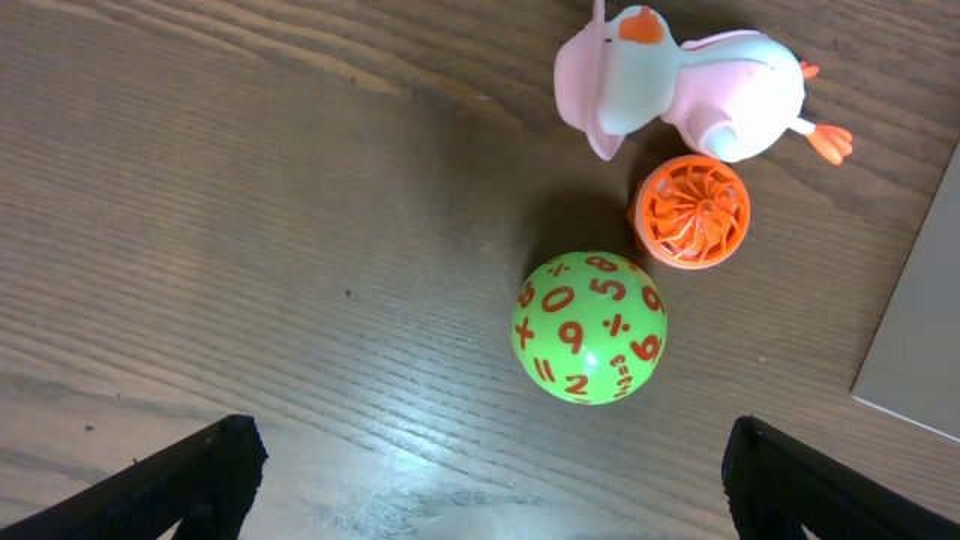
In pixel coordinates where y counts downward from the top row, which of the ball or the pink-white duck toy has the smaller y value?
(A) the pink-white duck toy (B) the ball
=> A
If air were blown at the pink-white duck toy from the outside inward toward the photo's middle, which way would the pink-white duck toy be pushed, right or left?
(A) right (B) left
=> B
